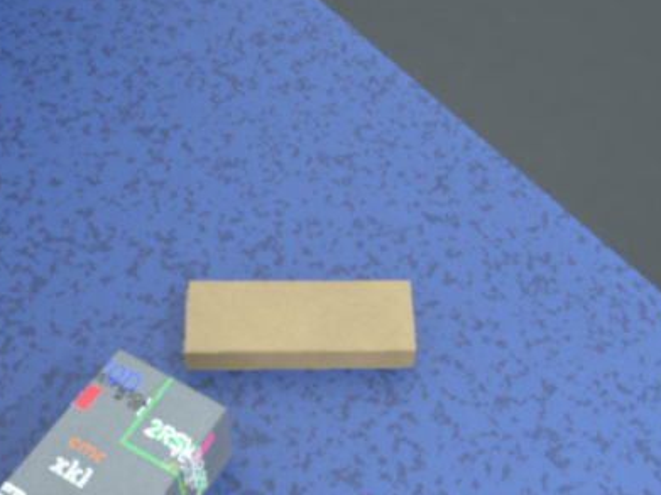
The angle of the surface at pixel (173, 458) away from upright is 89 deg.
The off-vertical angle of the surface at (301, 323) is 90 deg.
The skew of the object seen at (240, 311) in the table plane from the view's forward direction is 85 deg.
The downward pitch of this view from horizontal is 53 deg.
